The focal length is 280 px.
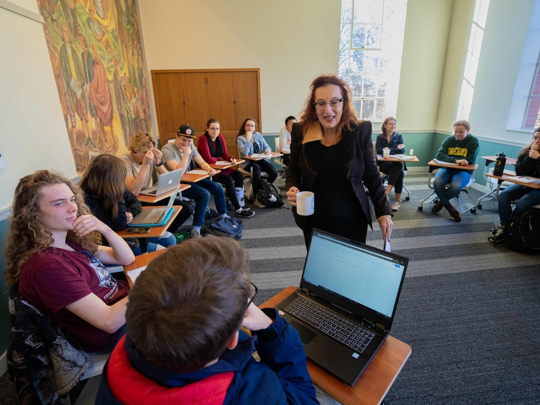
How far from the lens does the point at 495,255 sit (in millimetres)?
2925

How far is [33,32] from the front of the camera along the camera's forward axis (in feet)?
7.60

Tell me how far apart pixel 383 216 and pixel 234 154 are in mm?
5239

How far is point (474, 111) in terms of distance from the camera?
5168 mm

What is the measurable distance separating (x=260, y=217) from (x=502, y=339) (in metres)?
3.00

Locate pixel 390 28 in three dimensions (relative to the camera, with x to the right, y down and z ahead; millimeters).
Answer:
(2506, -3606, 5814)

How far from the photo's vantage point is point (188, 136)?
3.74 metres

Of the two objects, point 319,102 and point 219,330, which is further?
point 319,102

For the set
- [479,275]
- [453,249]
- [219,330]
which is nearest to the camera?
[219,330]

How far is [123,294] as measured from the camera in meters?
1.41

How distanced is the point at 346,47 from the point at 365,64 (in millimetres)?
558

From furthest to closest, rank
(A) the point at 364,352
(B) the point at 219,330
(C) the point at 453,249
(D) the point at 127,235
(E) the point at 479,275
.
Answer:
(C) the point at 453,249, (E) the point at 479,275, (D) the point at 127,235, (A) the point at 364,352, (B) the point at 219,330

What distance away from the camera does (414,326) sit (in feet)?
6.62

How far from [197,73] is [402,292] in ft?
18.1

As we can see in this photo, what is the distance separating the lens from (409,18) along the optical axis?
559 cm

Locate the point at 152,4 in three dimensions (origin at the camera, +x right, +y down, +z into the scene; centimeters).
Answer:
(-220, -374, 537)

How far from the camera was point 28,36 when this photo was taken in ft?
7.37

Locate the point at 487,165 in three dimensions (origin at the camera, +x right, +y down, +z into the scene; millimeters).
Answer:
(3629, -624, 4641)

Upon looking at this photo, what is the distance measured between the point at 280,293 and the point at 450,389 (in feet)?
3.96

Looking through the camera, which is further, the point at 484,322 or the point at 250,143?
the point at 250,143

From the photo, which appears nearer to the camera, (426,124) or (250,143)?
(250,143)

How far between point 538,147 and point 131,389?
168 inches

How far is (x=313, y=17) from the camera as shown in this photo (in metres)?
5.55
